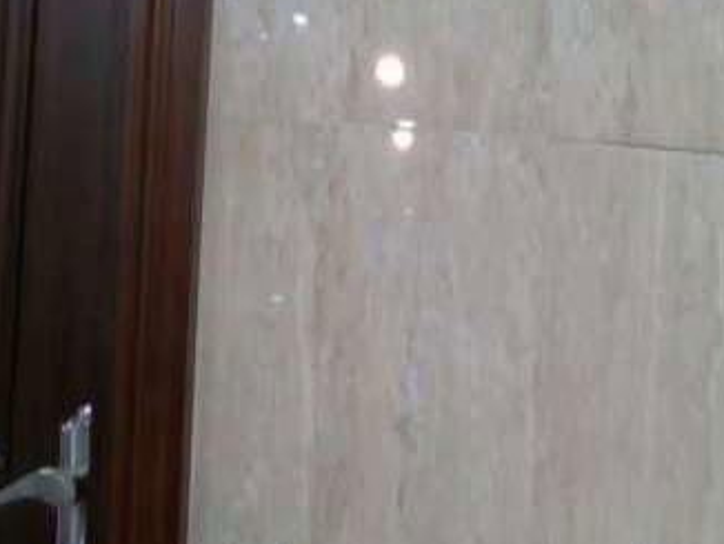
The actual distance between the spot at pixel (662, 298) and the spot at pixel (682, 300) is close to 14 mm.
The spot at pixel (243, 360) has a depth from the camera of 499 mm.
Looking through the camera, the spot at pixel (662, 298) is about 477 mm away.
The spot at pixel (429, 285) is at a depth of 492 mm.
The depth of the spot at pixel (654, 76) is 491 mm.
